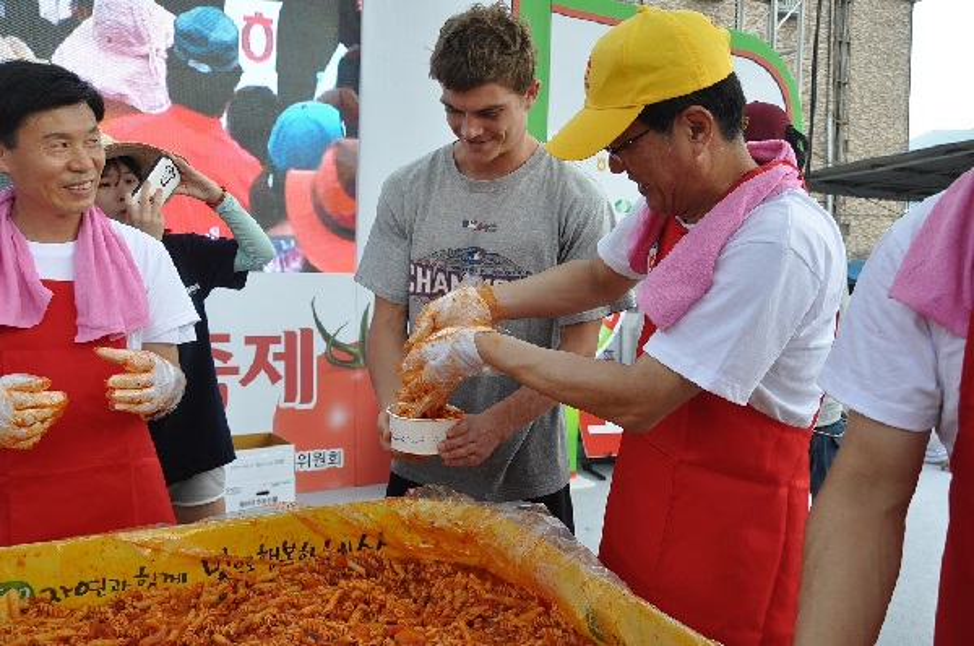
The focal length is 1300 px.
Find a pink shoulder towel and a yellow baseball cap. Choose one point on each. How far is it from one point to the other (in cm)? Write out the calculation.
Pink shoulder towel: at (705, 236), depth ≈ 164.2 cm
Yellow baseball cap: at (642, 73), depth ≈ 161.5 cm
Difference across the image ≈ 21.7 cm
Depth difference = 164.2 − 161.5 = 2.7 cm
Total distance = √(difference across the image² + depth difference²) = √(21.7² + 2.7²) = 21.9 cm
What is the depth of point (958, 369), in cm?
131.0
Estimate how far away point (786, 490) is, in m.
1.669
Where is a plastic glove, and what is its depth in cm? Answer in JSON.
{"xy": [439, 370], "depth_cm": 184.9}
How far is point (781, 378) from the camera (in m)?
1.663
